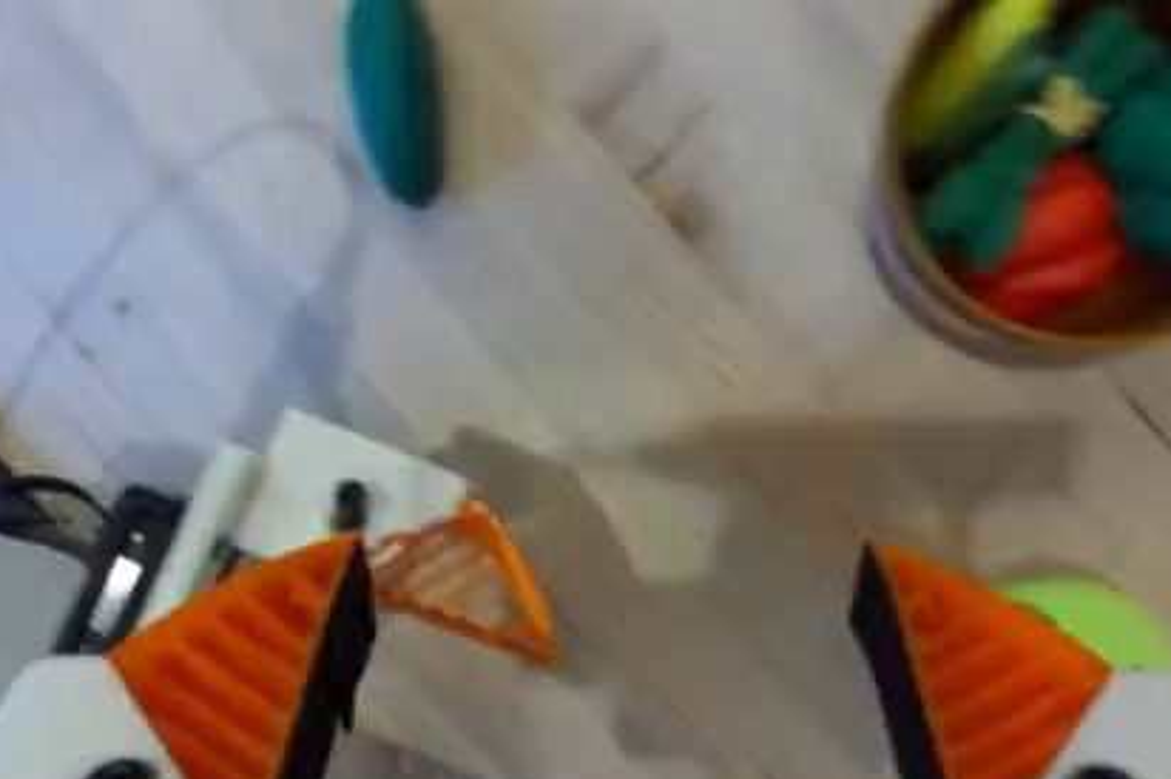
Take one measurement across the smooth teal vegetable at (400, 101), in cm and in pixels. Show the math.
Actual span ≈ 3.3 cm
Edges: (357, 108), (439, 96)
Span in pixels = sqrt((439 - 357)^2 + (108 - 96)^2) = 83 px
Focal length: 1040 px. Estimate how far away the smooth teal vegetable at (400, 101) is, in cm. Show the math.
Distance = focal length * actual span / span in pixels = 1040 * 3.3 / 83 = 41.3 cm
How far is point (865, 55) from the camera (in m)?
0.412
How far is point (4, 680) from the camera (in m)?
0.252
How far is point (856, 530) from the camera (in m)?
0.425
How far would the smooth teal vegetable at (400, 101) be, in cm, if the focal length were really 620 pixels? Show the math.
Distance = focal length * actual span / span in pixels = 620 * 3.3 / 83 = 24.7 cm
